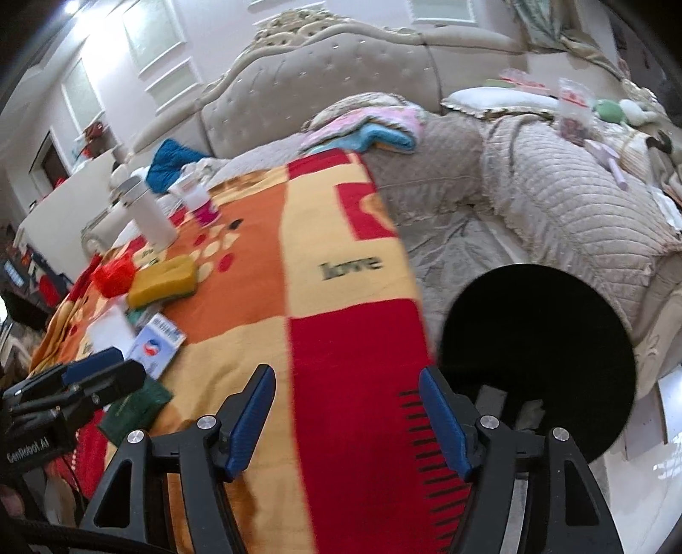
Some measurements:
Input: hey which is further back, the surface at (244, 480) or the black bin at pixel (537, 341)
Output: black bin at pixel (537, 341)
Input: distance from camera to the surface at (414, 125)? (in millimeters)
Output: 800
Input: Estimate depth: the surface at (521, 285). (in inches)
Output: 8.8
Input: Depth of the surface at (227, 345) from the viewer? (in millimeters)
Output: 222
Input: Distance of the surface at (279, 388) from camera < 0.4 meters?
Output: Yes
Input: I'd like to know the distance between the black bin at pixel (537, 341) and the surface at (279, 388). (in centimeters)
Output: 27.6
